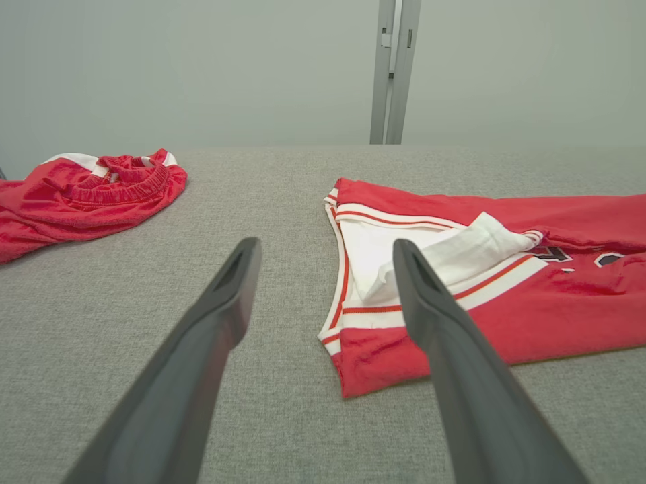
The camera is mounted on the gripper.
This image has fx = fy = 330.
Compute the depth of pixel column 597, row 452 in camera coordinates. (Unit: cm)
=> The depth is 17.7cm.
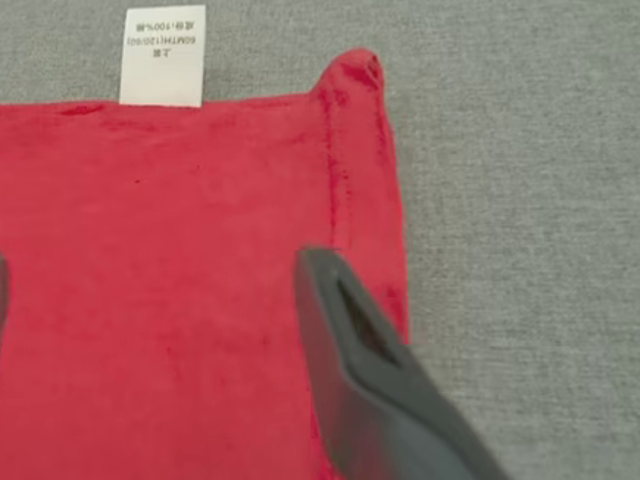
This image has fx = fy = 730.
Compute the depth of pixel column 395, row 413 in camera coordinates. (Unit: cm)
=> The depth is 8.3cm.
